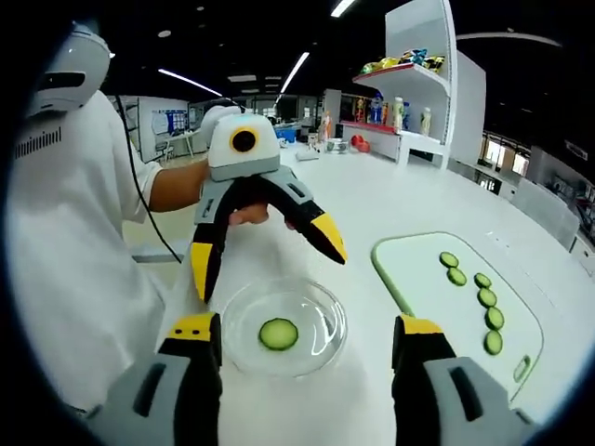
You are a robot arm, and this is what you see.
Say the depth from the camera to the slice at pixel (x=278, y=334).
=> 147 millimetres
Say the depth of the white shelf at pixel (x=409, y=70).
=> 652 millimetres
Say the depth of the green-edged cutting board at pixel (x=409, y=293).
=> 187 millimetres
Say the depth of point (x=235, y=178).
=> 198 millimetres
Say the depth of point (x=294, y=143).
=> 1231 millimetres
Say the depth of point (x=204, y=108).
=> 5350 millimetres
